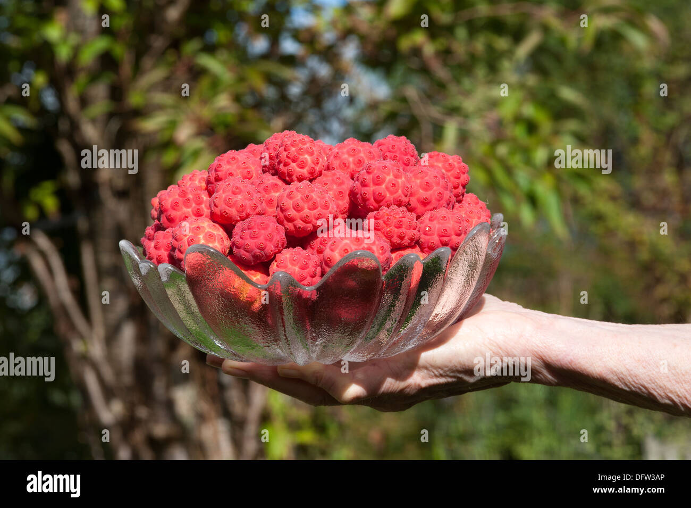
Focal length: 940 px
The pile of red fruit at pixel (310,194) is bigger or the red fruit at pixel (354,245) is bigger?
the pile of red fruit

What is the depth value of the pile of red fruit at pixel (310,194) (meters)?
0.511 metres

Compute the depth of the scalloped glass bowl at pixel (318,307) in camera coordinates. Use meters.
0.509 metres

